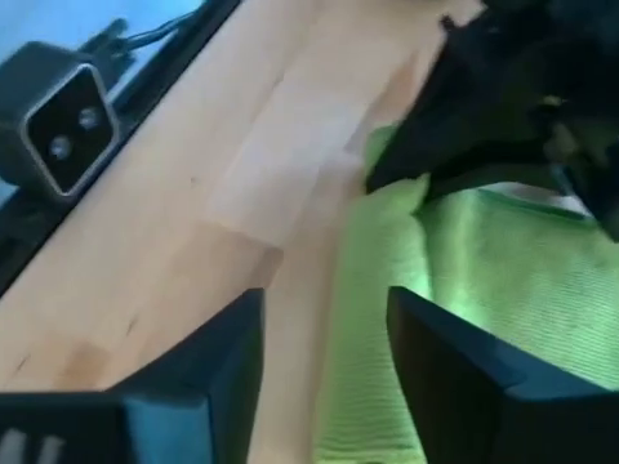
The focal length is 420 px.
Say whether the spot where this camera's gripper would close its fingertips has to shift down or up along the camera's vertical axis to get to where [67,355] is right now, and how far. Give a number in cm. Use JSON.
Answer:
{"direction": "down", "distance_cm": 2.5}

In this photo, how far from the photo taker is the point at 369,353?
162 millimetres

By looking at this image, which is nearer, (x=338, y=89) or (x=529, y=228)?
(x=529, y=228)

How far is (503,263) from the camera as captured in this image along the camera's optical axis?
0.19 m

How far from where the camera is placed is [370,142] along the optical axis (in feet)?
0.73

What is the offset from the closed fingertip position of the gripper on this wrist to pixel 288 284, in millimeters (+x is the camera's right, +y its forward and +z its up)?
(-14, 66, -3)

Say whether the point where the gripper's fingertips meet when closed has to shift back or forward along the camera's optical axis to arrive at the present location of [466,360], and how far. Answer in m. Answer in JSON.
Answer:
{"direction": "back", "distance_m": 0.041}

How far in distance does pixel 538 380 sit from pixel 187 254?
14.0 centimetres

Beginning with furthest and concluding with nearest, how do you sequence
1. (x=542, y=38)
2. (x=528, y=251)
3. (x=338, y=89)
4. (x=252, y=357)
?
(x=338, y=89), (x=528, y=251), (x=542, y=38), (x=252, y=357)

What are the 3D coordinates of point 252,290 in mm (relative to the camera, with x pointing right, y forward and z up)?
(-14, 101, -14)

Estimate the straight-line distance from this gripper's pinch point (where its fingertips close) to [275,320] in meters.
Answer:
0.06

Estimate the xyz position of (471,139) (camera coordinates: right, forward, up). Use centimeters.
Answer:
(6.7, 17.7, 3.8)

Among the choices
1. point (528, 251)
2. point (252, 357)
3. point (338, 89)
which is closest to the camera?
point (252, 357)

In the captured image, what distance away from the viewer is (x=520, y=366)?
6.6cm

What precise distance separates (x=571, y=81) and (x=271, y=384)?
154 millimetres

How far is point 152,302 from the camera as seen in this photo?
0.16 m

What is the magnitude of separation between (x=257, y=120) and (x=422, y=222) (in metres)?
0.10

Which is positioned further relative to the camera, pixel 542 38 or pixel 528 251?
pixel 528 251

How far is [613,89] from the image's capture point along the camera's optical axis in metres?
0.14

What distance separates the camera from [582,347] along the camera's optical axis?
0.580ft

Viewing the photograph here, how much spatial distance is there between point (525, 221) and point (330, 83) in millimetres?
129

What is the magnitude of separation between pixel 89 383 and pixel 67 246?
0.06 m

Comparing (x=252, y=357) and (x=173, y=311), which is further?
(x=173, y=311)

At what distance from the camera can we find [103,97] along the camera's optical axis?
164 mm

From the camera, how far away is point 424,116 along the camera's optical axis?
7.25 inches

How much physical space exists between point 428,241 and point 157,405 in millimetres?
172

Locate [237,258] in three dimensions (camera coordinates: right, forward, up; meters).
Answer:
(-0.031, 0.177, -0.011)
